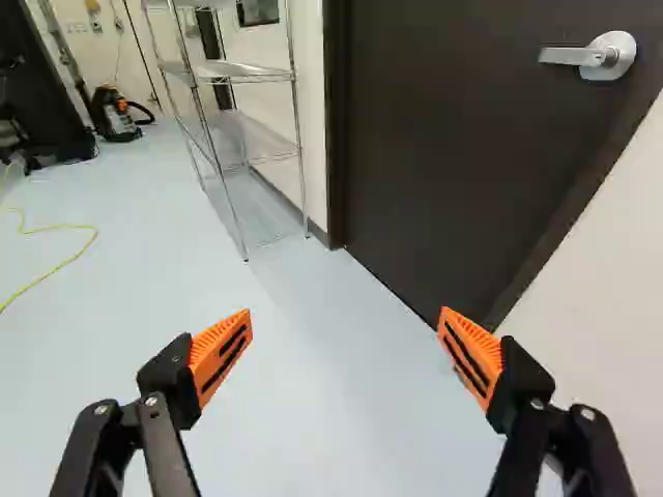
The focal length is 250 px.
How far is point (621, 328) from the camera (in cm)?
49.7
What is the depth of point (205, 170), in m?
2.360
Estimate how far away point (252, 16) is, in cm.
119.1
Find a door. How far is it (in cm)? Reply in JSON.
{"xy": [445, 155], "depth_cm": 72.6}
